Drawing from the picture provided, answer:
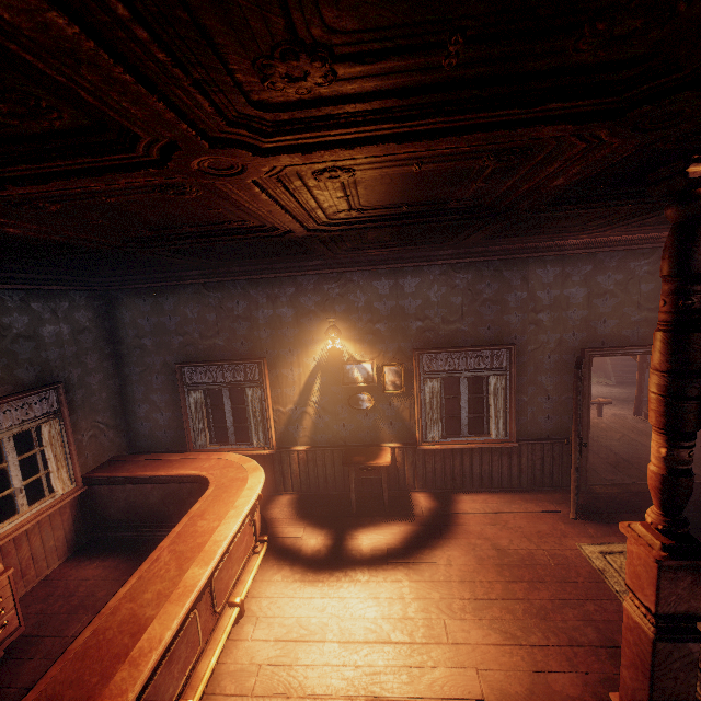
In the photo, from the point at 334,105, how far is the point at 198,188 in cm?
99

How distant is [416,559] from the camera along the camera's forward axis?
175 inches

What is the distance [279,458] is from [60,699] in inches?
155

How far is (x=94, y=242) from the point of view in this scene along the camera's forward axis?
115 inches

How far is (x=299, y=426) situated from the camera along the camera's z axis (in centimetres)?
602

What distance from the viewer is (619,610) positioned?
3.59 m

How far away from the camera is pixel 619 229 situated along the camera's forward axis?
436 cm

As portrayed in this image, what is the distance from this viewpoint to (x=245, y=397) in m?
6.03

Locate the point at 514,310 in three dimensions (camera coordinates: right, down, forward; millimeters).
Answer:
(2539, -620, 5434)

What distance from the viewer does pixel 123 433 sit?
620 centimetres

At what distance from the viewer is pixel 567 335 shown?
5.43 meters

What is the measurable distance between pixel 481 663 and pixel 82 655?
323cm

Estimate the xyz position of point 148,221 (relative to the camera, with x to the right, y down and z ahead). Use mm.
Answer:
(-1363, -868, 2363)

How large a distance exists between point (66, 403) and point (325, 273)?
421 centimetres

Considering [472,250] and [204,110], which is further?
[472,250]

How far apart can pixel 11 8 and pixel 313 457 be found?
5.92m

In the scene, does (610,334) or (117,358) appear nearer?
(610,334)

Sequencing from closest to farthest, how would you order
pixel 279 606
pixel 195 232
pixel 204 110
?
pixel 204 110
pixel 195 232
pixel 279 606

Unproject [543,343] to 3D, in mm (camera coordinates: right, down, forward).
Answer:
(3019, -111, 5473)

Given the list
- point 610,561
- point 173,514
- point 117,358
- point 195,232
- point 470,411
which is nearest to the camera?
point 195,232

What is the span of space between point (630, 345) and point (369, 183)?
549cm

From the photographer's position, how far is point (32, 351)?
4672mm

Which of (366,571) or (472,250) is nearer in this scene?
(366,571)
